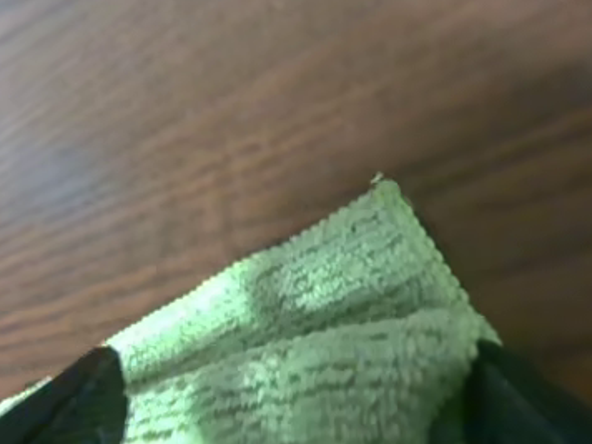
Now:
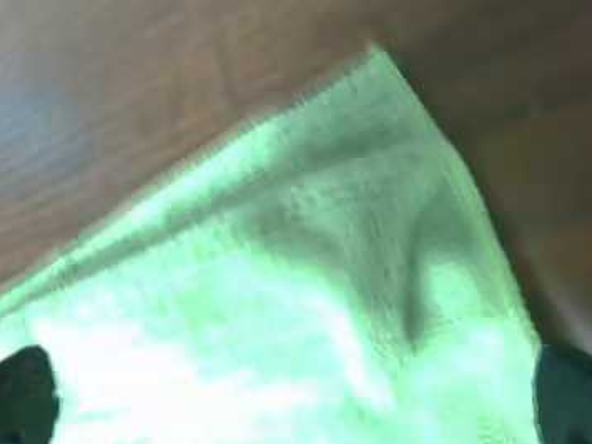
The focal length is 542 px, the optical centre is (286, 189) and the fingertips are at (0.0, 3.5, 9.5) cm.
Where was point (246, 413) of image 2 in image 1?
out of view
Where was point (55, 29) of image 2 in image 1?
[50, 126]
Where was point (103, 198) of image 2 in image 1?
[69, 337]
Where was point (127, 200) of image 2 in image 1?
[91, 344]
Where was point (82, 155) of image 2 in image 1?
[58, 279]
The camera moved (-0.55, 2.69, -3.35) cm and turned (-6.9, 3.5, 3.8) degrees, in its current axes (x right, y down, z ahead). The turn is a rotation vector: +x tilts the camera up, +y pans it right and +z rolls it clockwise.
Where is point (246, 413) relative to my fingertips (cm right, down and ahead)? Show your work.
Same point in image 1: out of view, so can't triangulate
Estimated depth: about 16.3 cm
Right of the camera = (x - centre x) * depth / focal length = (246 - 286) * 16.3 / 542 = -1.2 cm
Down from the camera = (y - centre y) * depth / focal length = (413 - 189) * 16.3 / 542 = 6.7 cm
Offset = (right, down, depth) - fingertips = (-1.2, 6.7, 16.3) - (0.0, 3.5, 9.5) = (-1.2, 3.2, 6.8) cm
Would closing now pinch that exact spot? no
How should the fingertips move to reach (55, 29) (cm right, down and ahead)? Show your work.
Same point in image 1: (50, 126)
Lens distortion: small
Corrected for the turn = (50, 126) rotated by (6.9, -3.5, -3.8) degrees = (-2, 74)
Parallax in x = -2 - 55 = -57 px
Pixels from centre = -2 - 286 = -288 px
Depth = (focal length * move right - pixels from centre * move ahead) / parallax = (542 * (-0.55) - (-288) * (-3.35)) / (-57) = (-298.1 - 964.8) / (-57) = -1262.9 / (-57) = 22.2 cm
Right of the camera = (x - centre x) * depth / focal length = (55 - 286) * 22.2 / 542 = -9.5 cm
Down from the camera = (y - centre y) * depth / focal length = (29 - 189) * 22.2 / 542 = -6.6 cm
Offset = (right, down, depth) - fingertips = (-9.5, -6.6, 22.2) - (0.0, 3.5, 9.5) = (-9.5, -10.1, 12.7) cm
Would closing now pinch that exact spot? no
